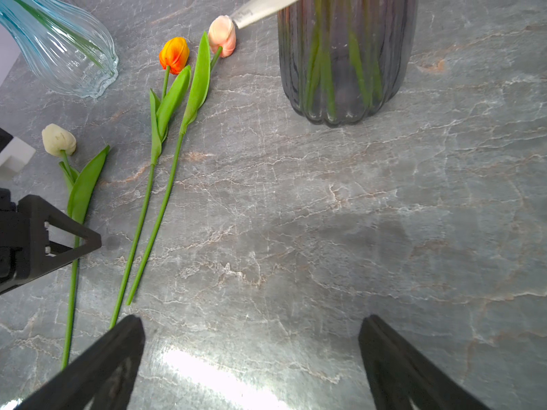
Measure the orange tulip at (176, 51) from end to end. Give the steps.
Physical span ≈ 4.3 cm
Edges: (169, 66), (183, 38)
Apparent span = √((183 − 169)² + (66 − 38)²) = 31 px
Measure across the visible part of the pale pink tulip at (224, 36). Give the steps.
Physical span ≈ 3.3 cm
Edges: (208, 36), (236, 36)
Apparent span = 236 − 208 = 28 px
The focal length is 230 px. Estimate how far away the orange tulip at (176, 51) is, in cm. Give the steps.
Distance from the camera = focal length × physical span / apparent span = 230 × 4.3 / 31 = 31.9 cm
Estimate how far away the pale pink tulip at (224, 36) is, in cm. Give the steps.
Distance from the camera = focal length × physical span / apparent span = 230 × 3.3 / 28 = 27.1 cm
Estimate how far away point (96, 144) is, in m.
0.33
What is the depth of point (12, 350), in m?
0.26
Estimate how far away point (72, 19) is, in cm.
30.4
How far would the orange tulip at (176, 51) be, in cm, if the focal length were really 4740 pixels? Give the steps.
Distance from the camera = focal length × physical span / apparent span = 4740 × 4.3 / 31 = 657.5 cm
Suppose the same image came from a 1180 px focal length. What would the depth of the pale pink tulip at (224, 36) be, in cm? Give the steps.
Distance from the camera = focal length × physical span / apparent span = 1180 × 3.3 / 28 = 139.1 cm
